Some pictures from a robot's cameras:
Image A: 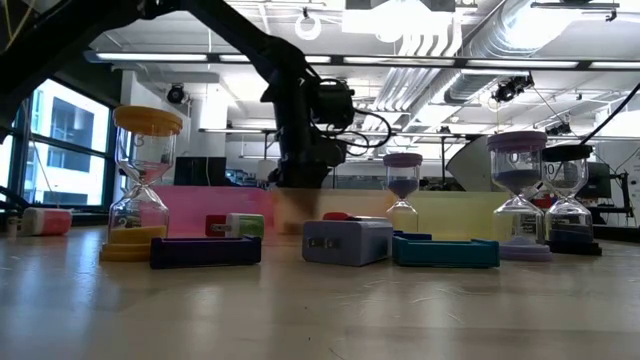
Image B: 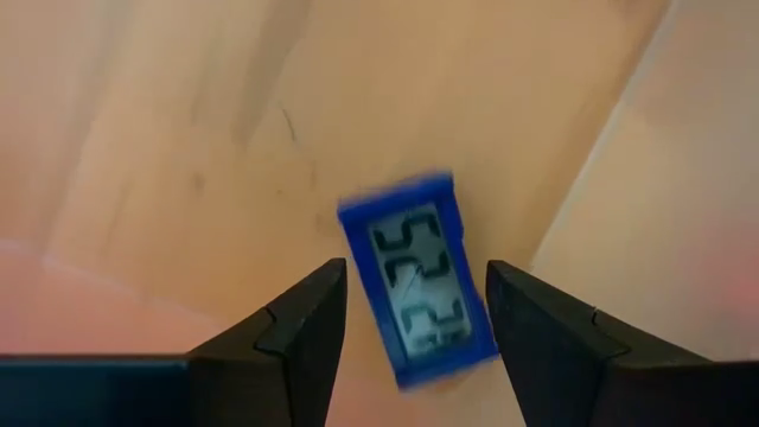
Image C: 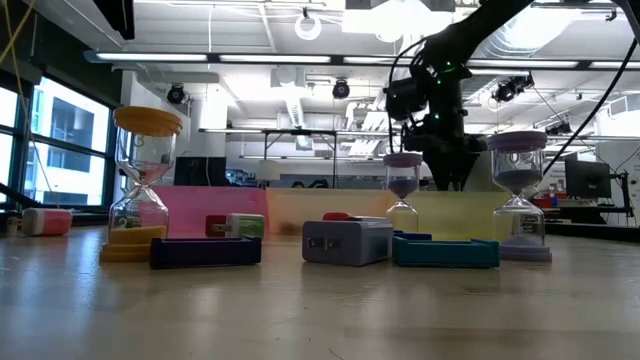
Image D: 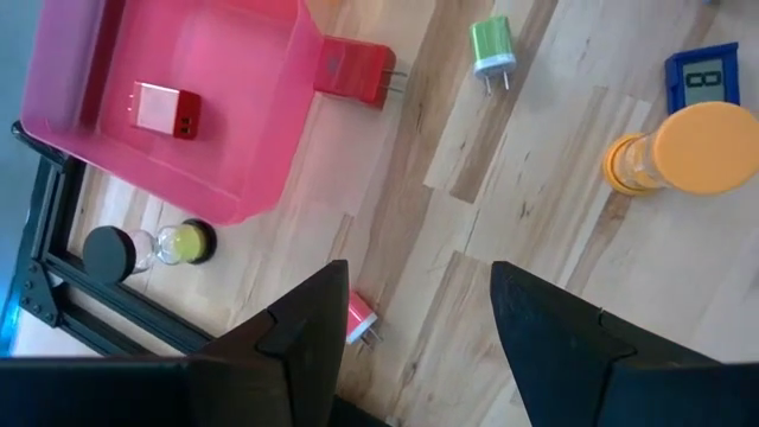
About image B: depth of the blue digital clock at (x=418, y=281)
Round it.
12 centimetres

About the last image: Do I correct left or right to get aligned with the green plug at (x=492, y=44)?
right

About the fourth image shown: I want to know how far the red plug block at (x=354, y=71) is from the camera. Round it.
30 centimetres

